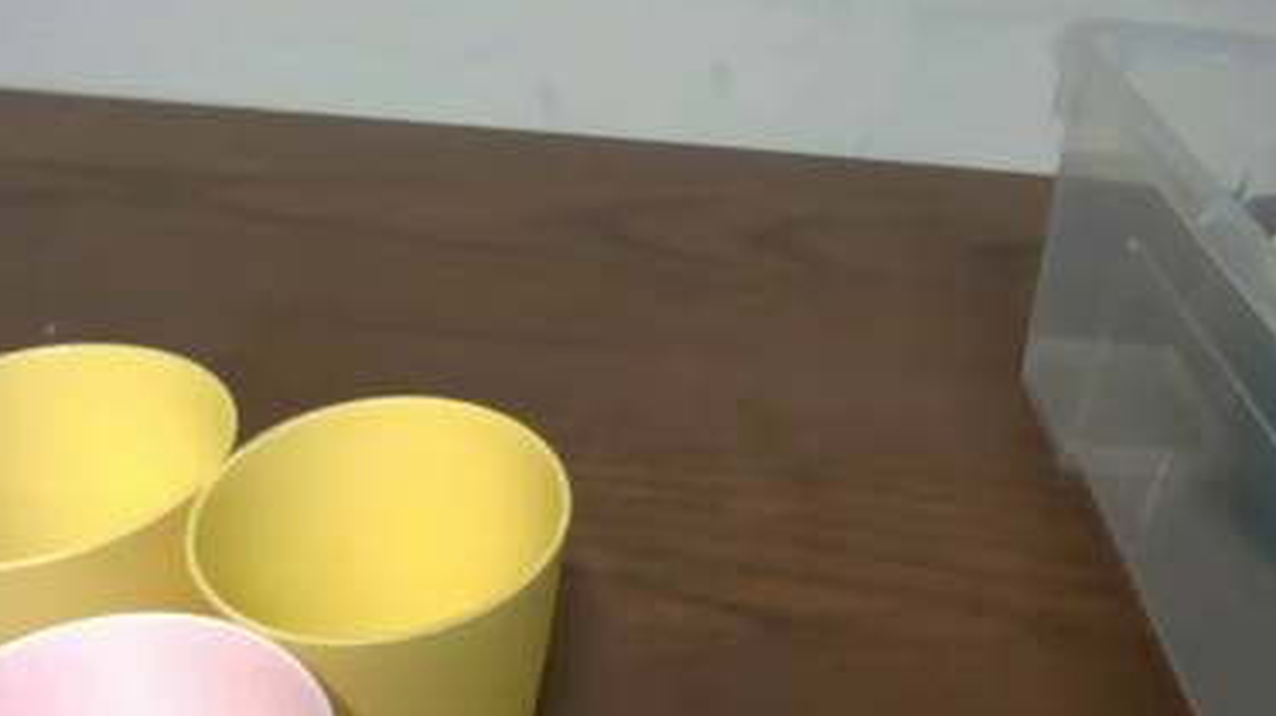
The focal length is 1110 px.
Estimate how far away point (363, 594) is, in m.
0.281
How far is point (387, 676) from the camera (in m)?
0.213
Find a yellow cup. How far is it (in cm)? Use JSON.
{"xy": [383, 516], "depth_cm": 27.4}
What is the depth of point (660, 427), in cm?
40.3
